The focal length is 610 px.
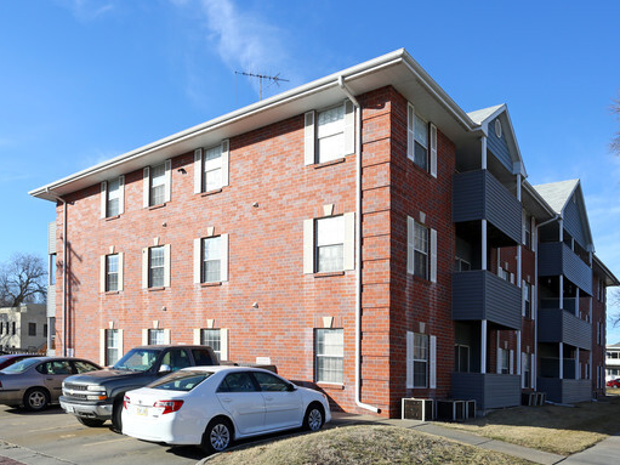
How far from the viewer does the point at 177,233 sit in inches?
838

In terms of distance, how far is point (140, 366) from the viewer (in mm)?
13551

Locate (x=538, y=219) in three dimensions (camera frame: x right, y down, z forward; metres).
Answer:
(10.61, -0.62, 28.37)

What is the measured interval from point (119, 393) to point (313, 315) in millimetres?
5914

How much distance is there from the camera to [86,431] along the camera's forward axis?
1266 centimetres

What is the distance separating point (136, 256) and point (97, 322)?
3603mm

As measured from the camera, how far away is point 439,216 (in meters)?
18.2

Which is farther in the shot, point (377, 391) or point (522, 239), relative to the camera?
point (522, 239)

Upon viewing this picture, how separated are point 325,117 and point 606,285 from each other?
40.9 metres

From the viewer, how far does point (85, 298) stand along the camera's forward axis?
2544 cm

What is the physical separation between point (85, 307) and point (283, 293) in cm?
1154

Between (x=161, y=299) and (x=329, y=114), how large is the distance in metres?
9.07

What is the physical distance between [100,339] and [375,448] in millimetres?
17165

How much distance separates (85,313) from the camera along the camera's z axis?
994 inches

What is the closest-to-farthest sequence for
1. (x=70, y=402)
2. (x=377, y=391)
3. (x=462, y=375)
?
(x=70, y=402) < (x=377, y=391) < (x=462, y=375)

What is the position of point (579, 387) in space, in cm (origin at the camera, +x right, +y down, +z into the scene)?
(1239, 714, 2803)

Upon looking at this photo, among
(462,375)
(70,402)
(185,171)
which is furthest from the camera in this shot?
(185,171)

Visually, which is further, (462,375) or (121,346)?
(121,346)

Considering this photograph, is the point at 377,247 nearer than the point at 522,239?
Yes

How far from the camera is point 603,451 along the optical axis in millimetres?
13193

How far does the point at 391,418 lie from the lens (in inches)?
578

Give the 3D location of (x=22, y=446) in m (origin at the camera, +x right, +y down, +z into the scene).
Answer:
(-5.18, 3.85, 11.21)

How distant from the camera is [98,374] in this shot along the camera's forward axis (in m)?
12.8
